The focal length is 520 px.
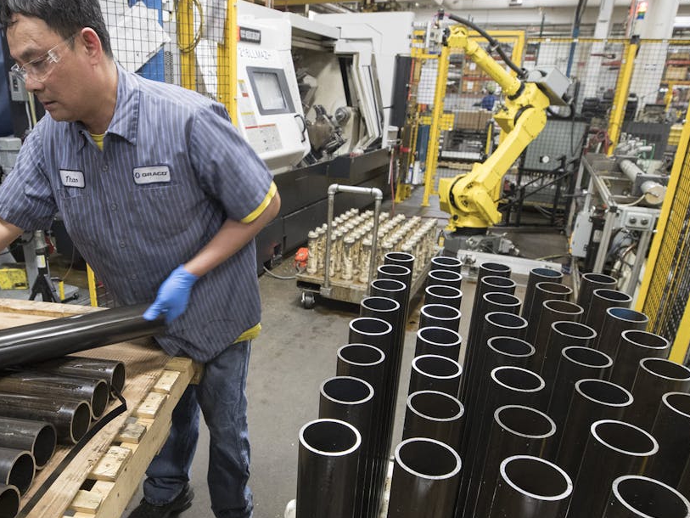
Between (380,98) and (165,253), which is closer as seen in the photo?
(165,253)

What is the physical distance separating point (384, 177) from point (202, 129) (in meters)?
6.10

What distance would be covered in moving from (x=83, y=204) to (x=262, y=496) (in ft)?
4.93

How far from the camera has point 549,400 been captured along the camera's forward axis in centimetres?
139

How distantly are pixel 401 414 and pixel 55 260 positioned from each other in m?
3.34

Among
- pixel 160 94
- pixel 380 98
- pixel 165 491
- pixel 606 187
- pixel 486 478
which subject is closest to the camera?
pixel 486 478

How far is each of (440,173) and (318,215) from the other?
521cm

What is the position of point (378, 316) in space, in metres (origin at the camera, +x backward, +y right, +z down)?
(-1.44, 0.08, 0.16)

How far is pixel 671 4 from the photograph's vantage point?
754 cm

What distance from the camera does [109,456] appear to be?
102 centimetres

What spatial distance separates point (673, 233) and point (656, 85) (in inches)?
262

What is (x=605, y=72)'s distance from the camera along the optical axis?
39.1 ft

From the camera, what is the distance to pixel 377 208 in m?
3.50

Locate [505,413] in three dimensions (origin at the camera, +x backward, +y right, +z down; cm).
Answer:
(-102, 30, 30)

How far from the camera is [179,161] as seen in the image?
4.38 ft

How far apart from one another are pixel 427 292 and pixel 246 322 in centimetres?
59

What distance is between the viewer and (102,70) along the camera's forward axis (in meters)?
1.27

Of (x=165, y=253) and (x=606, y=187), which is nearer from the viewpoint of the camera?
(x=165, y=253)

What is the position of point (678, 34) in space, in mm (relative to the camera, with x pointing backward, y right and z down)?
(-16077, 8912, -6047)

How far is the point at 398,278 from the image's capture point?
1738 mm

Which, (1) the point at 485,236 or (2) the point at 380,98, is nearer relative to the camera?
(1) the point at 485,236

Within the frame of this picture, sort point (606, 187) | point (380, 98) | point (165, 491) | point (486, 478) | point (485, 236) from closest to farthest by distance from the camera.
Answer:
1. point (486, 478)
2. point (165, 491)
3. point (606, 187)
4. point (485, 236)
5. point (380, 98)

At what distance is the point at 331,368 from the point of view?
327cm
